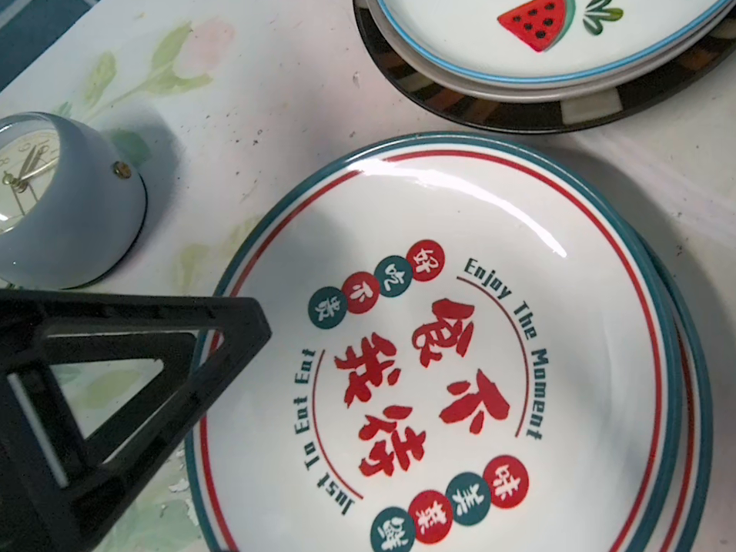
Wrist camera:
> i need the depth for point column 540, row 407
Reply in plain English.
Somewhere near 200mm.
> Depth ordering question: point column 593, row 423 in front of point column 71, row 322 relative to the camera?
No
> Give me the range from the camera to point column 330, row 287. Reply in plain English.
That's 253mm.
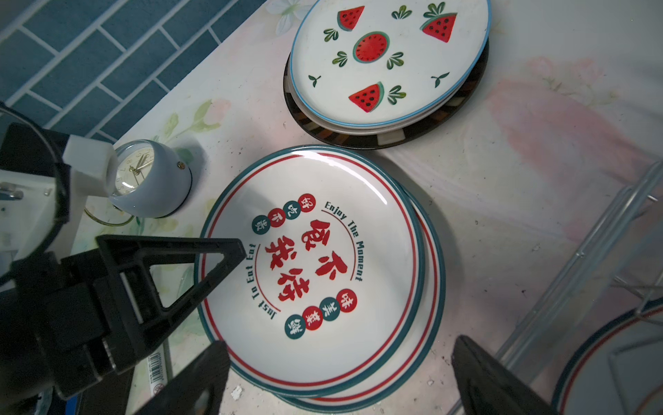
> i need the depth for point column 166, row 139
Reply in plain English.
Somewhere near 350mm.
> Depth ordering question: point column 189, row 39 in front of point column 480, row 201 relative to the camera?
No
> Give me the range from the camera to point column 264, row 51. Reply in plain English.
That's 356mm.
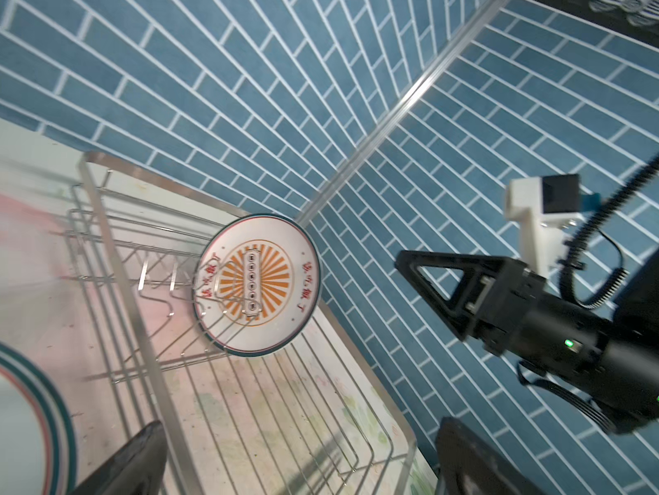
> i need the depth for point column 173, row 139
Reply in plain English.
Somewhere near 527mm.
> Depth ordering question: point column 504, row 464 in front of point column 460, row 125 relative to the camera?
Yes
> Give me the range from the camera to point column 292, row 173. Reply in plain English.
That's 791mm.
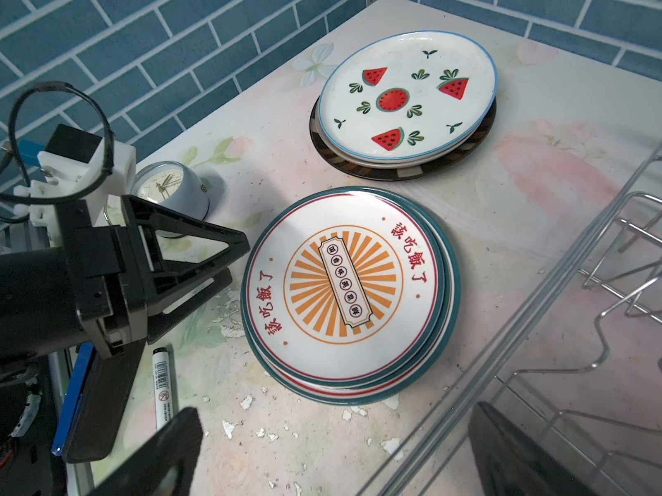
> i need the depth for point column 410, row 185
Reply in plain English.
Somewhere near 331mm.
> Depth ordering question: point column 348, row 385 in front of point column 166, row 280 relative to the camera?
No
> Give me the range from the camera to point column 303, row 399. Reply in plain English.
That's 243mm.
